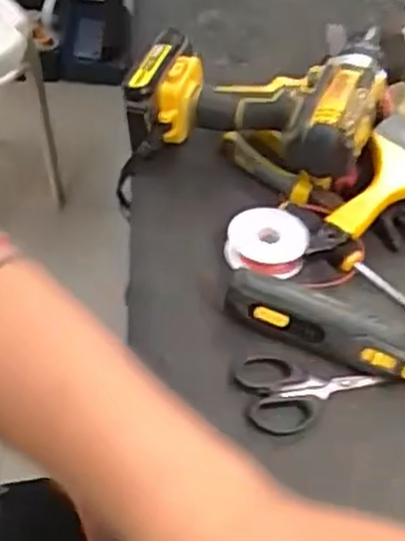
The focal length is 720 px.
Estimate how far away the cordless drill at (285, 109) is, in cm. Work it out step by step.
Opposite edges: (123, 99), (377, 112)
True size ≈ 22.9 cm
Size in the image = √((377 − 123)² + (112 − 99)²) = 254 px
Distance from the camera = focal length × true size ÷ size in the image = 720 × 22.9 ÷ 254 = 64.9 cm
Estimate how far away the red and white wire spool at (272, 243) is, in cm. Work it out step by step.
Opposite edges: (224, 242), (309, 242)
True size ≈ 6.8 cm
Size in the image = 309 − 224 = 85 px
Distance from the camera = focal length × true size ÷ size in the image = 720 × 6.8 ÷ 85 = 57.6 cm
